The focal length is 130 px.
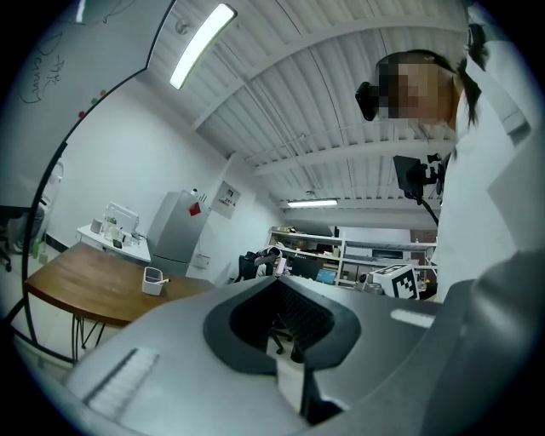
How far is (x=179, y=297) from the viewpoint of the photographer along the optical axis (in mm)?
509

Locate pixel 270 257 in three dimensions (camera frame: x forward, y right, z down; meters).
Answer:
(1.594, -0.045, 0.543)

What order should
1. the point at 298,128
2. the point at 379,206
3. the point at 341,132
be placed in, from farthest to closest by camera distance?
the point at 379,206 → the point at 298,128 → the point at 341,132

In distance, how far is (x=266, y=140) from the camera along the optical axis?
212.0 cm

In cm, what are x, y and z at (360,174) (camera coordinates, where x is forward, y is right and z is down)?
(213.2, 166.6, -79.2)

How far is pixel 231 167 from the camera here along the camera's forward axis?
7.937 ft

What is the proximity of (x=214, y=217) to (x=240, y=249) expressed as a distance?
92.8 centimetres

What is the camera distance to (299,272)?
239.2 cm

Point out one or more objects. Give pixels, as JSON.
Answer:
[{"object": "table", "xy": [77, 286]}, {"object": "pen holder", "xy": [152, 279]}]

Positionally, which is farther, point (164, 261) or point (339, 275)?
point (339, 275)

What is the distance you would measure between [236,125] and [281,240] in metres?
3.16

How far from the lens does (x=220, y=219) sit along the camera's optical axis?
226.2cm

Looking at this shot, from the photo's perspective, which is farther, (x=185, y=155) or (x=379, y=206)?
(x=379, y=206)

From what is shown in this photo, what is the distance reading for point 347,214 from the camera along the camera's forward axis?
328.4 centimetres

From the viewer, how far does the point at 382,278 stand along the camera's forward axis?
167 millimetres

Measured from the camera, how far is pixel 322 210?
375.9 centimetres

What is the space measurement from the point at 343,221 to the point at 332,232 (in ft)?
3.98

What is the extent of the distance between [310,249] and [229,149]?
127.17 inches
